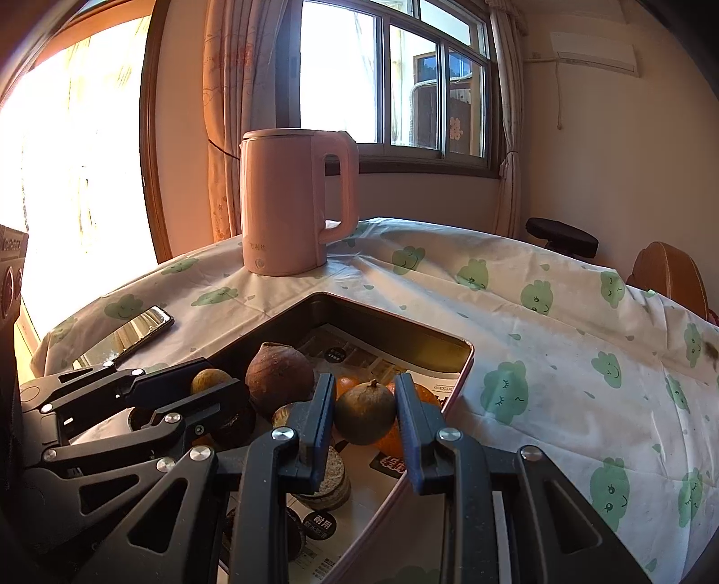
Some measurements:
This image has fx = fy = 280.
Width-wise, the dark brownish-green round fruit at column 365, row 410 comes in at 2.7 centimetres.
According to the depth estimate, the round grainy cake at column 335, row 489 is 11.4 centimetres from the camera.
